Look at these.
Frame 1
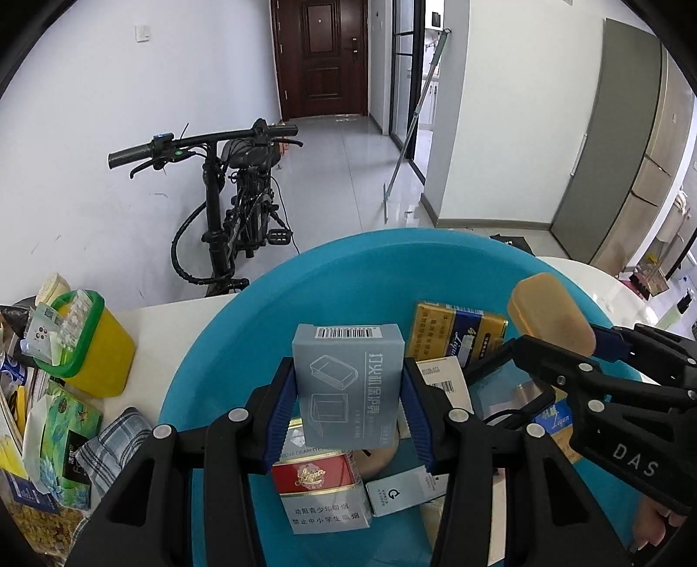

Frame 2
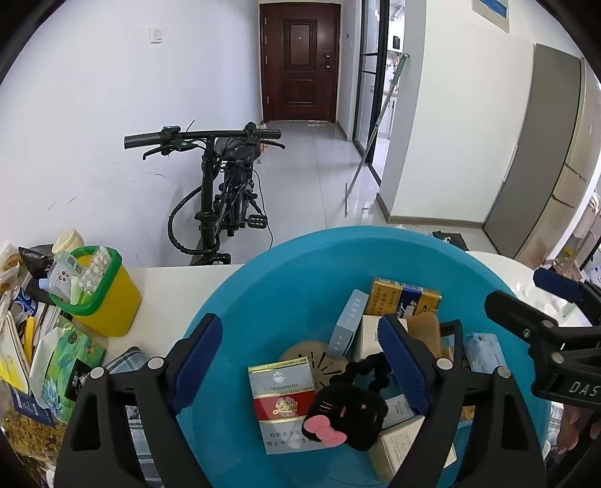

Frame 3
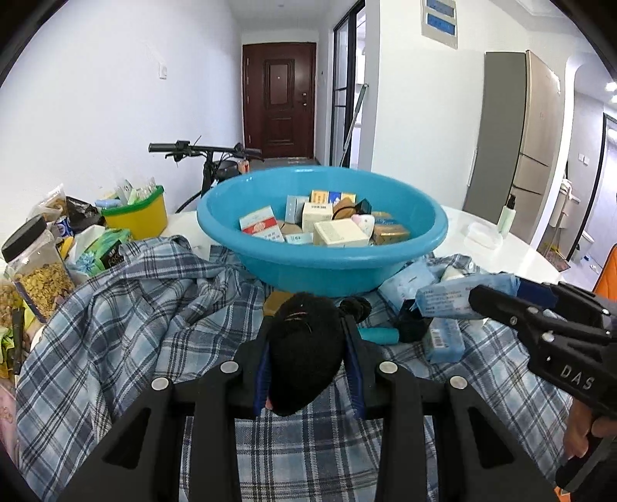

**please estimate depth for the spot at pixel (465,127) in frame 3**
1317 millimetres

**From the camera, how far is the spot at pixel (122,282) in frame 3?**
236 millimetres

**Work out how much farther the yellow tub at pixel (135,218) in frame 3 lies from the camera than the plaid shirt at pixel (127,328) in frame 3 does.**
156 millimetres

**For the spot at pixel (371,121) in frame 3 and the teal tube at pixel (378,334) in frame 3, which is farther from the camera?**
the spot at pixel (371,121) in frame 3

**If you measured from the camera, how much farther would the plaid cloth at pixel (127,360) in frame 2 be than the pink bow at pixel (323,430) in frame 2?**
63 millimetres

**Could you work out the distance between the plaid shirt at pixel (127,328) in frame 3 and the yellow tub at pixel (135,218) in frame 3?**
251 millimetres

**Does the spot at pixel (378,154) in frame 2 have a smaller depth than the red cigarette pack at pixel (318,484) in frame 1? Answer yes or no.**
no

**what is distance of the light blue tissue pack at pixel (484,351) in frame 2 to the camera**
159 millimetres

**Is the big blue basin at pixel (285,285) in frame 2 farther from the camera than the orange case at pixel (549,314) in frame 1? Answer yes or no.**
yes

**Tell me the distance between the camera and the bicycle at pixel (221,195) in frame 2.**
934 millimetres

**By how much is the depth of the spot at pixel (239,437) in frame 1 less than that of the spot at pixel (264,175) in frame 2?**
1994 millimetres

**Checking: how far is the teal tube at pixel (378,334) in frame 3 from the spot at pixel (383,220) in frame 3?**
209 millimetres

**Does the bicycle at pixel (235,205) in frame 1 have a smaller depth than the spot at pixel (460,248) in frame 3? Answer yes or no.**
no

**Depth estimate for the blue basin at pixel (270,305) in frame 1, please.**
175 millimetres

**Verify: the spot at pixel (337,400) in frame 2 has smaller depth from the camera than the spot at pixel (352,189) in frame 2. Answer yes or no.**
yes

